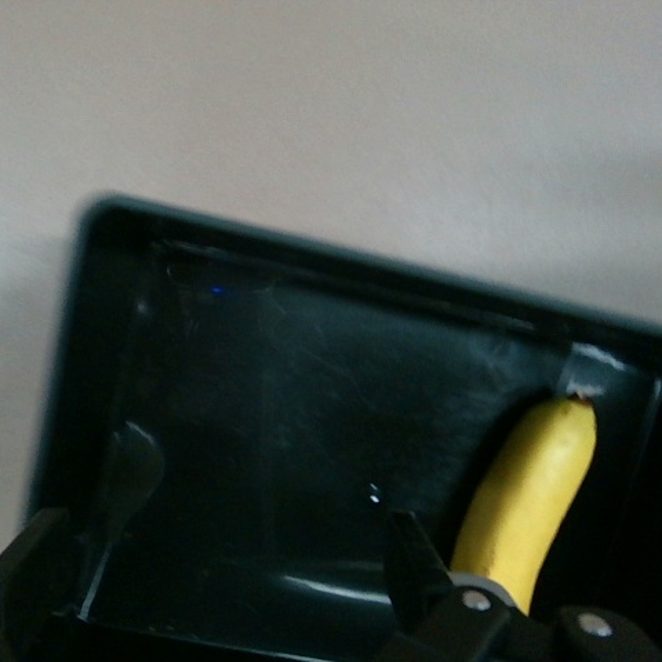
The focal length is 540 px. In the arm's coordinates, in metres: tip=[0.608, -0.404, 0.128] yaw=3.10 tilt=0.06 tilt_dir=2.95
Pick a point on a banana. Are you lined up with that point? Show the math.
Banana: at (522, 502)
Spot straight below the gripper: (228, 427)
Gap right in the picture ≈ 0.147 m
Gap up in the picture ≈ -0.034 m
Picture right, in the arm's axes = (cos(yaw), sin(yaw)) = (cos(3.10), sin(3.10)) = (-0.999, 0.042)
Picture up, in the arm's axes = (-sin(yaw), cos(yaw)) = (-0.042, -0.999)
Move = gap right × picture right + gap up × picture up = 0.147 × (-0.999, 0.042) + (-0.034) × (-0.042, -0.999) = (-0.145, 0.040) m
Goal = tip + move = (0.608, -0.404) + (-0.145, 0.040) = (0.463, -0.364) m
Length of the move = √((-0.145)² + 0.040²) = 0.150 m
Lined up (within 0.02 m)? 0.150 ≥ 0.02, so no
